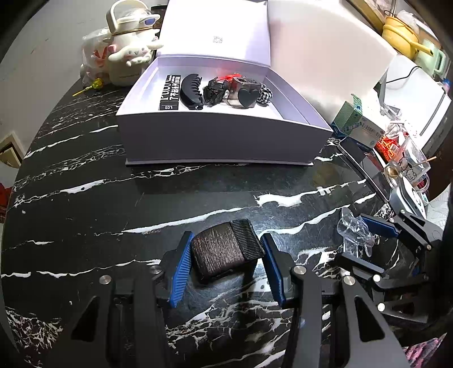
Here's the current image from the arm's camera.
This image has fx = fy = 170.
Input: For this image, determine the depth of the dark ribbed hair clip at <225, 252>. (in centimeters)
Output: 8.7 cm.
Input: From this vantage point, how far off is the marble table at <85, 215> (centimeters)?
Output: About 11.7 cm from the camera.
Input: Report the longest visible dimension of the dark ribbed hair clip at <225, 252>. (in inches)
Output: Best guess, 1.5 in.
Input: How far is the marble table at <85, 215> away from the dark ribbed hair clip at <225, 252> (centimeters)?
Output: Roughly 12.9 cm.
